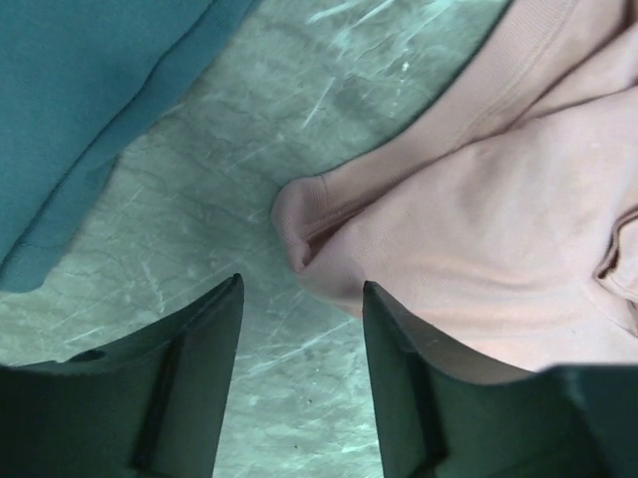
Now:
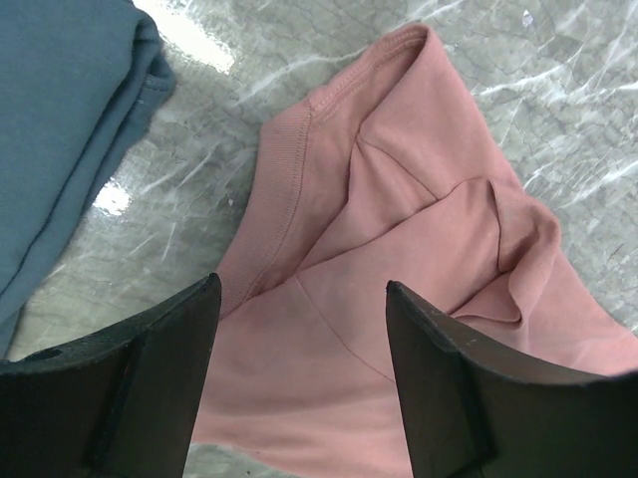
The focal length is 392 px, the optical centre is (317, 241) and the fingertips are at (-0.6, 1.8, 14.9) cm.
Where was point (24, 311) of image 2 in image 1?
[117, 160]
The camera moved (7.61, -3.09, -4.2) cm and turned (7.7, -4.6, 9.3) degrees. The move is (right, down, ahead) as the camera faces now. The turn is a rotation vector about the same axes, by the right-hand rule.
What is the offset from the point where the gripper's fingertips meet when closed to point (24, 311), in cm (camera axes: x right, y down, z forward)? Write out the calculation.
In image 1: (117, 160)
Lens distortion: small
With the camera's turn undone = (117, 160) rotated by (-7.7, 4.6, -9.3) degrees = (152, 245)
Parallax in x = 152 - 24 = 128 px
Pixels from centre = 152 - 317 = -165 px
Depth = (focal length * move right - pixels from centre * move ahead) / parallax = (392 * 7.61 - (-165) * (-4.2)) / 128 = (2983.12 - 693) / 128 = 2290.12 / 128 = 17.9 cm
Right of the camera: about -13.6 cm
Down from the camera: about 3.2 cm
Offset = (right, down, depth) - fingertips = (-13.6, 3.2, 17.9) - (-0.6, 1.8, 14.9) = (-13.0, 1.4, 3.0) cm
If I closed now, would that point be between the fingertips? no
